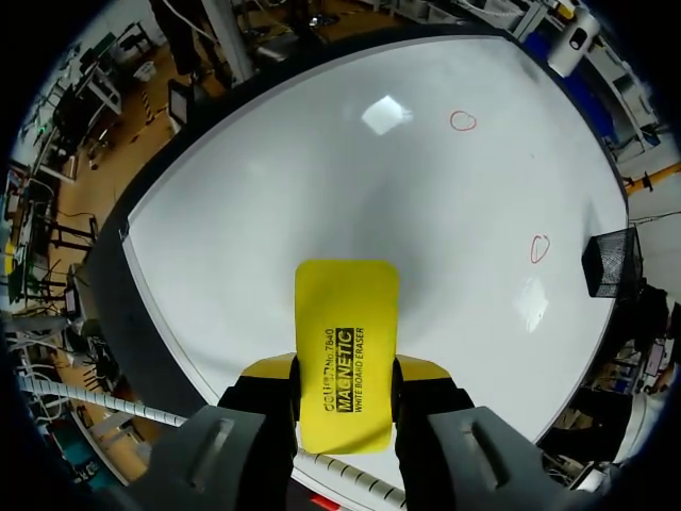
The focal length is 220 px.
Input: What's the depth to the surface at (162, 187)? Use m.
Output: Depth: 0.167 m.
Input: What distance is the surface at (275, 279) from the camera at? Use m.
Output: About 0.164 m.
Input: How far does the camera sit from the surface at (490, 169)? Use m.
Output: The depth is 0.181 m.
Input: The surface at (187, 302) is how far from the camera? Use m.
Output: The camera is 0.159 m from the surface at (187, 302).
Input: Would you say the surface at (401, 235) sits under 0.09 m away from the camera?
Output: no
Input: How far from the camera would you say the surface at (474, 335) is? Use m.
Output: 0.165 m, roughly.
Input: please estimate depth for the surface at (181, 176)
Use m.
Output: Around 0.169 m.
